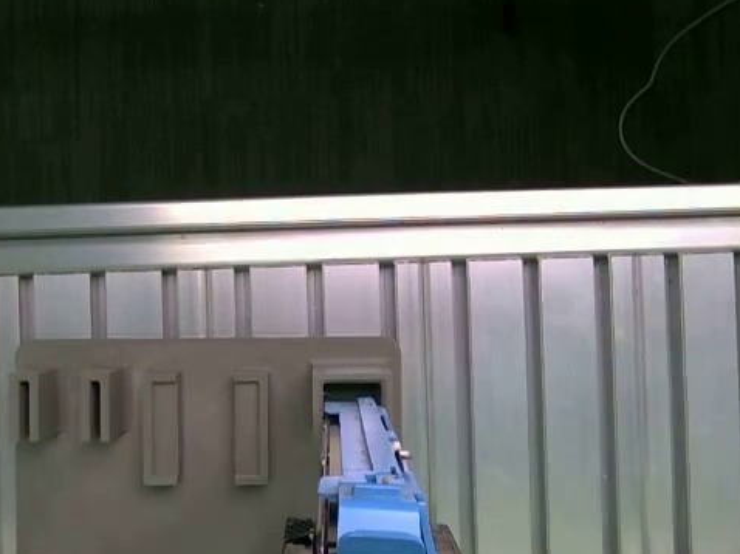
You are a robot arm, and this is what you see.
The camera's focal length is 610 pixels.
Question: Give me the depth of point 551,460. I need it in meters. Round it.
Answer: That's 0.34 m.

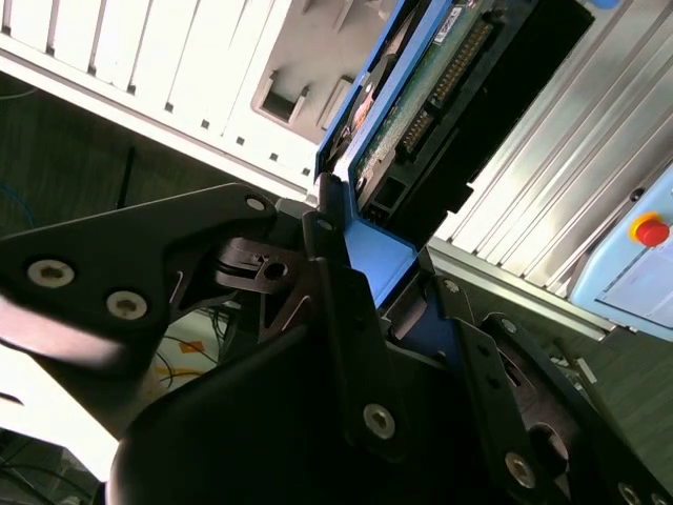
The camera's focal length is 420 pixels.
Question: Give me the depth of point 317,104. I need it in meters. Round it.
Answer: That's 0.42 m.

